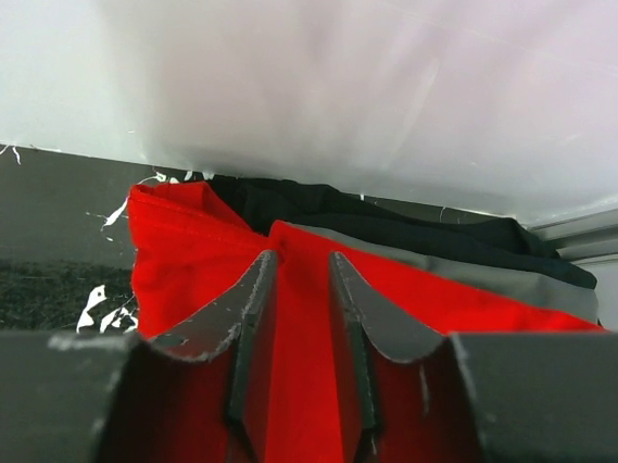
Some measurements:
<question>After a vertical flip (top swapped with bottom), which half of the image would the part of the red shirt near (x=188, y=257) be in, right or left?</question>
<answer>left</answer>
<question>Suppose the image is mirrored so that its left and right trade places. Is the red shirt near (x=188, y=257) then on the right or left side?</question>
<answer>right</answer>
